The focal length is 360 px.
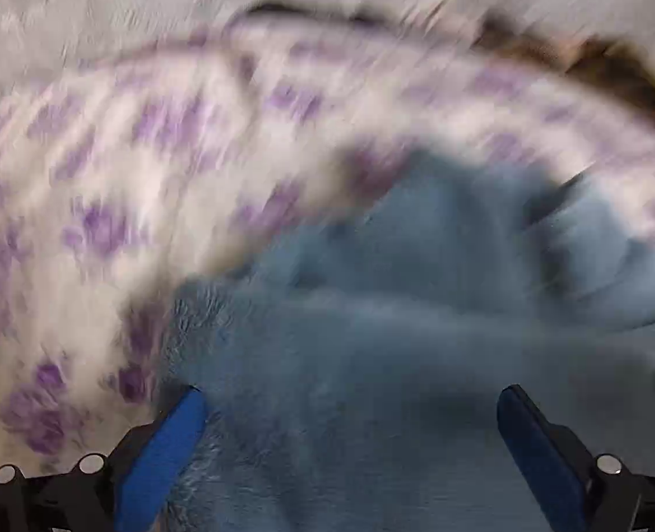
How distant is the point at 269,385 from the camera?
0.117 meters

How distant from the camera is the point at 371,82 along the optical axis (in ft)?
0.821

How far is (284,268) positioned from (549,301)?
5.00 inches

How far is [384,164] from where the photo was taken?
210 millimetres

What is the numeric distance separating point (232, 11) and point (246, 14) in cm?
1.8

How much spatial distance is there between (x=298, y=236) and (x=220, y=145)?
10.4cm

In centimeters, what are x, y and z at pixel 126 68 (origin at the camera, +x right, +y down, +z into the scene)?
(-20.0, -19.9, 27.4)

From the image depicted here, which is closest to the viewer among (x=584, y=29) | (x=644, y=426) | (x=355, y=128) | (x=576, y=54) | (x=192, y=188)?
(x=644, y=426)

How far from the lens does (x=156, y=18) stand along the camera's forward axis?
1.112 ft

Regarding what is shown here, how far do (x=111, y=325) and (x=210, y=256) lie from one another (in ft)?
0.202

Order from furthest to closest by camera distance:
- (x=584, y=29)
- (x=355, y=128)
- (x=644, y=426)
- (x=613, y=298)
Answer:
(x=584, y=29)
(x=355, y=128)
(x=613, y=298)
(x=644, y=426)

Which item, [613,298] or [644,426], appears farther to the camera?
[613,298]

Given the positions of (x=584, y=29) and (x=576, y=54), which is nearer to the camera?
(x=584, y=29)

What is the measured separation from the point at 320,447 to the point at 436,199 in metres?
0.121

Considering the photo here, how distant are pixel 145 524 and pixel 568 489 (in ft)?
0.332

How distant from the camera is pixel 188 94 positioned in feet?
0.795

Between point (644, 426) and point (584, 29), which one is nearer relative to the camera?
point (644, 426)

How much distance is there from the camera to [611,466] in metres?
0.053

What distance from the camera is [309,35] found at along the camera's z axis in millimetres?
282

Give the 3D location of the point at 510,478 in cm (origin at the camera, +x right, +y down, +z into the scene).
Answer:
(6.1, 7.1, 9.4)

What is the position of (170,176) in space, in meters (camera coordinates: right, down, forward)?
(-0.097, -0.056, 0.201)

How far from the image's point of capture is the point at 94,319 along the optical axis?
0.146m

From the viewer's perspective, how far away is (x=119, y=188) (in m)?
0.191
